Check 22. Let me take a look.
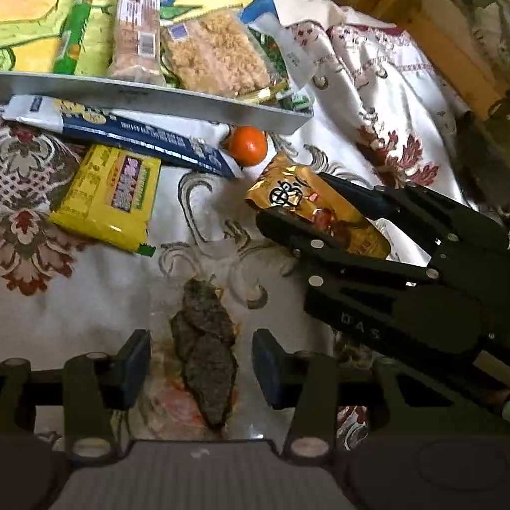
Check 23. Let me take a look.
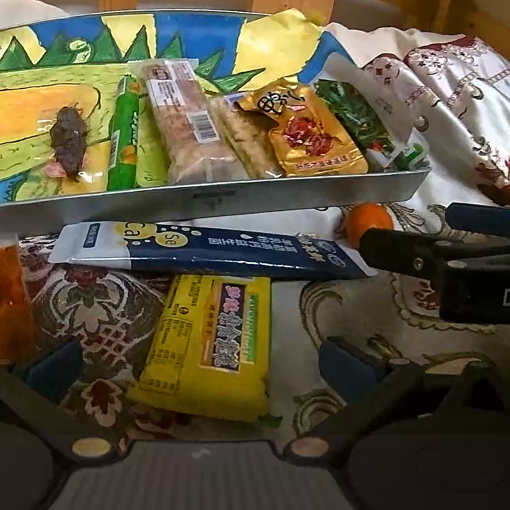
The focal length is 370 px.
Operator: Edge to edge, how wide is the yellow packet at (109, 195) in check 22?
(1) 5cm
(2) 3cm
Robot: 1
